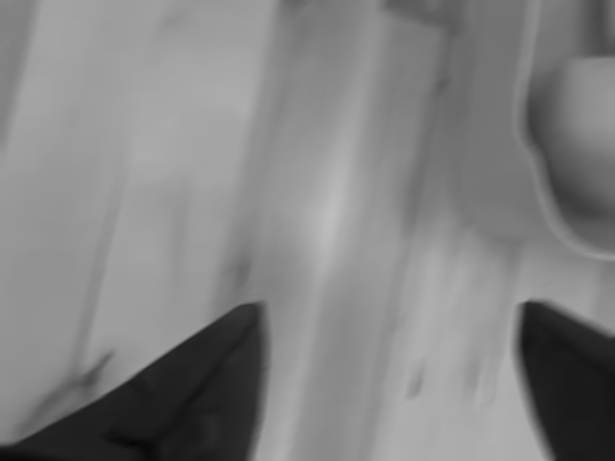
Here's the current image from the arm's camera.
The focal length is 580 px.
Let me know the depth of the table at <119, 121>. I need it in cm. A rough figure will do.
About 23 cm

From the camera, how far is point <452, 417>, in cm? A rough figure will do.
About 26 cm

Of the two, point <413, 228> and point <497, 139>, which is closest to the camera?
Point <497, 139>

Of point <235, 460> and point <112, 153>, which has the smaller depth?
Point <235, 460>

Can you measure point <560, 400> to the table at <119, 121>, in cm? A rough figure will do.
About 19 cm

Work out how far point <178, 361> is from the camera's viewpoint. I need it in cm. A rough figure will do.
About 8 cm

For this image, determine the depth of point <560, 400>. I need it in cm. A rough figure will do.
About 9 cm

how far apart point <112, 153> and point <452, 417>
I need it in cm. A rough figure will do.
About 18 cm

